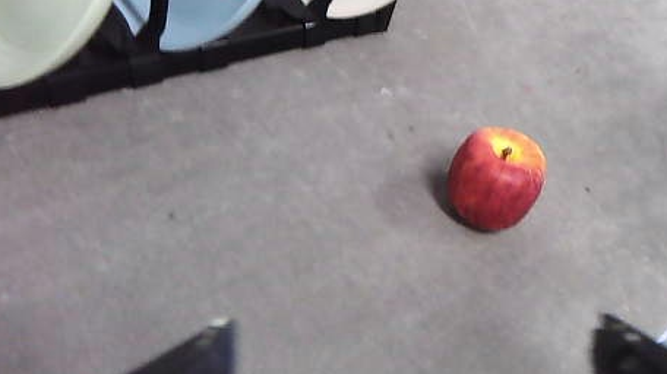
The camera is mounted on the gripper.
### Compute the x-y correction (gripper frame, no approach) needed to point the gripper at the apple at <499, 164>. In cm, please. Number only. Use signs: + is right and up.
[+5.9, -6.6]

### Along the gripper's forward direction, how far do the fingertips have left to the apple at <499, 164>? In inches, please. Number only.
13.3

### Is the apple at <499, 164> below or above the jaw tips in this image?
above

